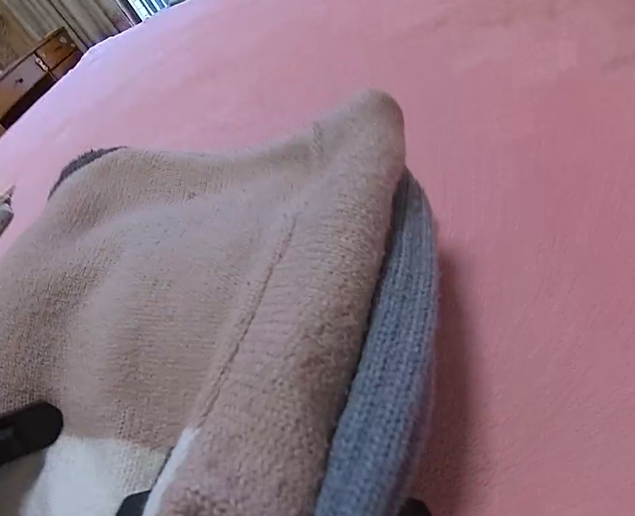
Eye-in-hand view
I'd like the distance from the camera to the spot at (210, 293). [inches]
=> 5.0 in.
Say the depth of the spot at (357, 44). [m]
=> 0.353 m.
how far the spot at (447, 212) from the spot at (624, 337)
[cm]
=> 9.5 cm.
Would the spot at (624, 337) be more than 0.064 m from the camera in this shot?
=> Yep.
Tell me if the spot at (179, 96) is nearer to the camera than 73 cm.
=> Yep.
